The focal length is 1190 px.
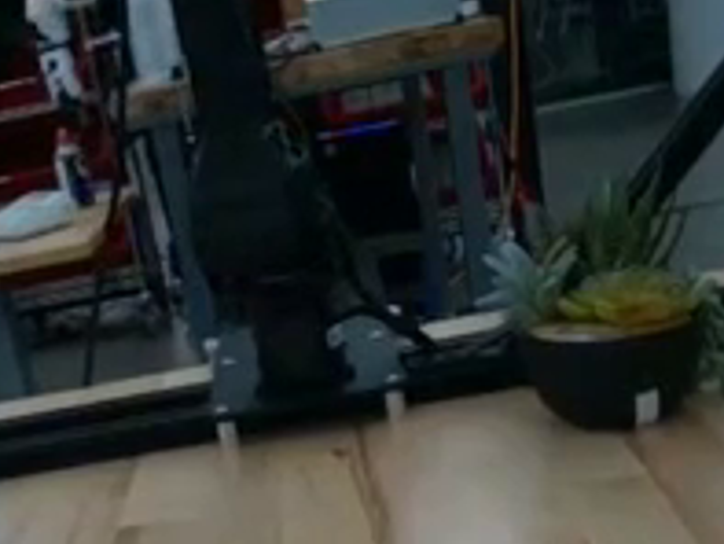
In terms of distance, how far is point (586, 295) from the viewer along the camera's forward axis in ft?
2.231

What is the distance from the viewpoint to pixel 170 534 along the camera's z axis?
2.044 feet

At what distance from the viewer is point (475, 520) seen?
0.589 m

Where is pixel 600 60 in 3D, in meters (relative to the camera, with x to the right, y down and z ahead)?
(0.907, -0.801, 4.908)

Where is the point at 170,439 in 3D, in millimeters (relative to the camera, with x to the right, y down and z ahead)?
(-126, 110, 770)

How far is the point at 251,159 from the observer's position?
715 mm

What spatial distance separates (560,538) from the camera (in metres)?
0.553

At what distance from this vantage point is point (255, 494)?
0.667m

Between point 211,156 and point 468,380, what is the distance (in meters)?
0.219

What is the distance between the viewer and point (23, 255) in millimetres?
2375

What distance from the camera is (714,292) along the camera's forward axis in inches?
26.82

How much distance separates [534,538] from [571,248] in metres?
0.206

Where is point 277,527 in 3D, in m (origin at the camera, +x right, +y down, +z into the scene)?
(-0.045, 0.134, 0.615)

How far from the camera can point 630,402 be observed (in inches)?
26.34
